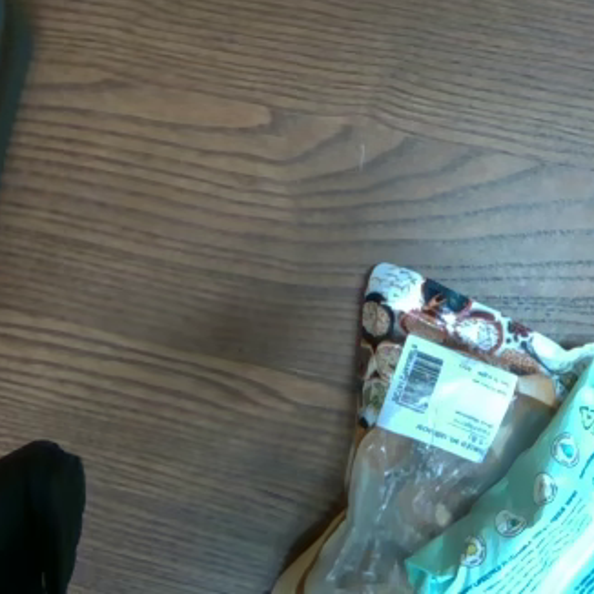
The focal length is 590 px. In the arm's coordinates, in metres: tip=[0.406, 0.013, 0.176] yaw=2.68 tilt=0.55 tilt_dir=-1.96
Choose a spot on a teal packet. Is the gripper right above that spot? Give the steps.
Teal packet: pixel (547, 538)
Where the gripper would land: (370, 383)
Gap right in the image ≈ 0.067 m
Gap up in the image ≈ -0.055 m
Image right, in the arm's axes = (cos(yaw), sin(yaw)) = (cos(2.68), sin(2.68)) = (-0.895, 0.445)
Image up, in the arm's axes = (-sin(yaw), cos(yaw)) = (-0.445, -0.895)
Move = gap right * image right + gap up * image up = 0.067 * (-0.895, 0.445) + (-0.055) * (-0.445, -0.895) = (-0.035, 0.079) m
Target = tip + move = (0.406, 0.013) + (-0.035, 0.079) = (0.371, 0.092) m
Distance to move = sqrt((-0.035)^2 + 0.079^2) = 0.086 m
Lined up (within 0.02 m)? 0.086 >= 0.02, so no
